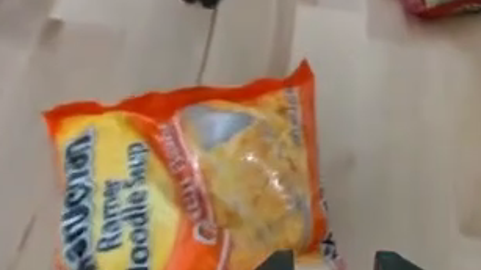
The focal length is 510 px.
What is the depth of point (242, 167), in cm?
19.3
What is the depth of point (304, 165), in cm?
20.1
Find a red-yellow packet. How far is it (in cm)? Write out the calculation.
Position in the image: (188, 170)
Edge pixels: (60, 240), (327, 217)
Apparent size = sqrt((327 - 60)^2 + (240 - 217)^2) = 268 px
Real size ≈ 9.7 cm
Distance = focal length * real size / apparent size = 510 * 9.7 / 268 = 18.5 cm
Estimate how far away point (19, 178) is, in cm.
22.3
